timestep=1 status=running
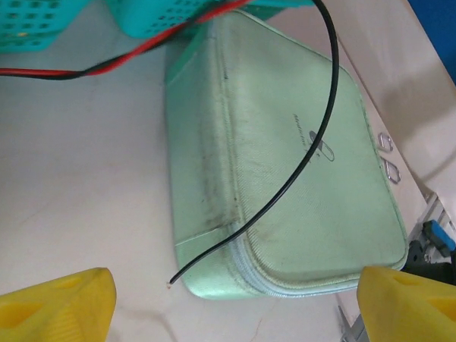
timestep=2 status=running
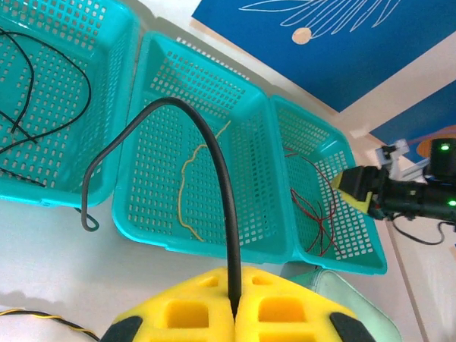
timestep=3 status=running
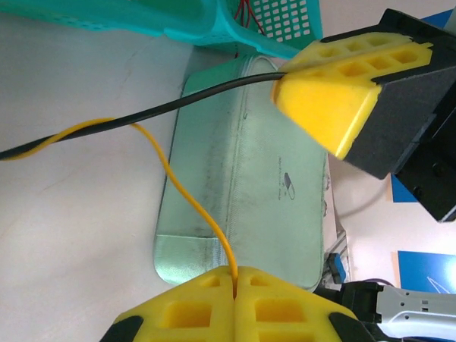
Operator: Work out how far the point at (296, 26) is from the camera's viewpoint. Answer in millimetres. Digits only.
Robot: 443
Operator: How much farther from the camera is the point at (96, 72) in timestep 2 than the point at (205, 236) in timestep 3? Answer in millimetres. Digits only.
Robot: 233
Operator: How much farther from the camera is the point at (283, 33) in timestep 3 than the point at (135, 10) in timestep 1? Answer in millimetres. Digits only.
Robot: 189
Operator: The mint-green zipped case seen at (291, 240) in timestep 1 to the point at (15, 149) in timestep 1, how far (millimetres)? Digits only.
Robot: 207
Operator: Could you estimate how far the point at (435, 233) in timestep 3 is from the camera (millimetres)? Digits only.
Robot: 693
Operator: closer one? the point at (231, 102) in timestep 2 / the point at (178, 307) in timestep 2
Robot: point at (178, 307) in timestep 2
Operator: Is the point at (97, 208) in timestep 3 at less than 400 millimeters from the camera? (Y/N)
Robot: Y
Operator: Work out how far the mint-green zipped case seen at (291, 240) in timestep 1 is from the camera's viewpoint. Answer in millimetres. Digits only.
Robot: 214
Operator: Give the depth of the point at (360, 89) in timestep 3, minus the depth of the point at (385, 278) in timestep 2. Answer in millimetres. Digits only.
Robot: -636
